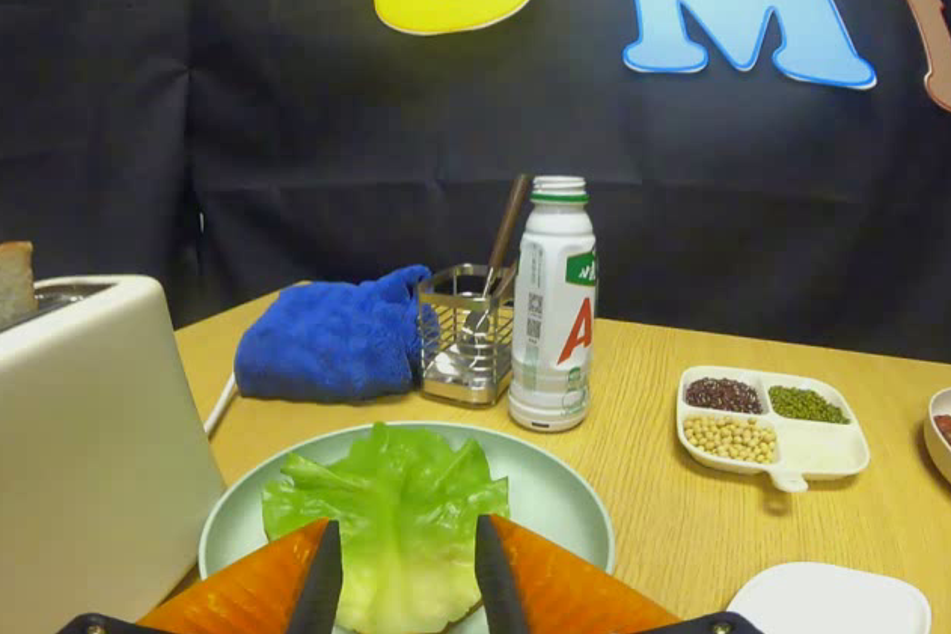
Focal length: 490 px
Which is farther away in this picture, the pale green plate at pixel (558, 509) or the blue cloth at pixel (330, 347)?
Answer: The farther one is the blue cloth.
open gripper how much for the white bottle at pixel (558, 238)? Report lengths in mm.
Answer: Probably around 57 mm.
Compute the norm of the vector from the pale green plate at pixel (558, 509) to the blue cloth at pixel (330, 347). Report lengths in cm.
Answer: 24.4 cm
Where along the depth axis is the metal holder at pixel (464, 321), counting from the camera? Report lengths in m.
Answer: It's roughly 0.403 m from the lens.
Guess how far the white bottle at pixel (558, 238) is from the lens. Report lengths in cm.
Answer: 31.0 cm or so.
